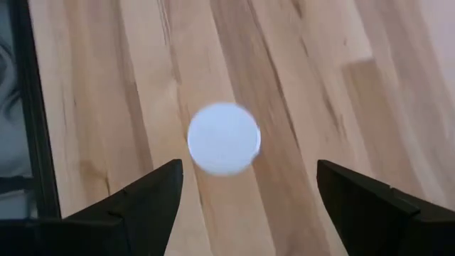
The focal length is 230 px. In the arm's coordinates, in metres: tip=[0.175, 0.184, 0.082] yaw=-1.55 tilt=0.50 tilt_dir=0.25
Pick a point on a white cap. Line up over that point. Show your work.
White cap: pixel (223, 130)
Where the gripper would land: (257, 163)
Gap right in the picture ≈ -0.020 m
Gap up in the picture ≈ 0.021 m
Picture right, in the arm's axes = (cos(yaw), sin(yaw)) = (cos(-1.55), sin(-1.55)) = (0.021, -1.000)
Picture up, in the arm's axes = (-sin(yaw), cos(yaw)) = (1.000, 0.021)
Move = gap right × picture right + gap up × picture up = -0.020 × (0.021, -1.000) + 0.021 × (1.000, 0.021) = (0.021, 0.020) m
Goal = tip + move = (0.175, 0.184) + (0.021, 0.020) = (0.196, 0.204) m
Distance to move = √(0.021² + 0.020²) = 0.029 m
Already lined up (within 0.02 m)? 0.029 ≥ 0.02, so no
